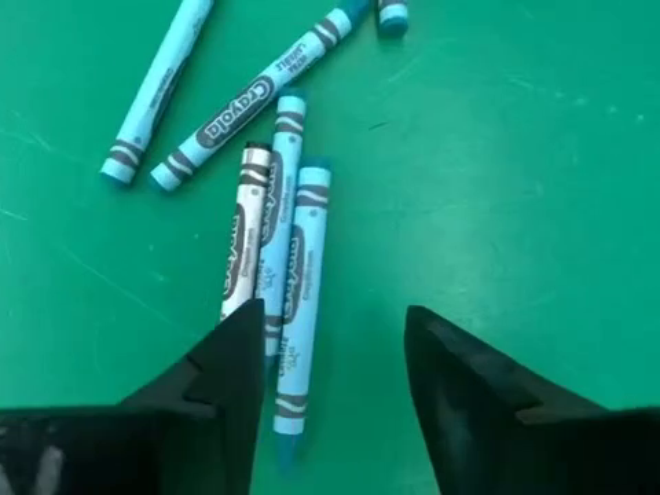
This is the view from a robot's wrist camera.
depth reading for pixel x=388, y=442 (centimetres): 13.1
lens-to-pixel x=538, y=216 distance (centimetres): 14.2
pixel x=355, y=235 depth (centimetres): 14.0
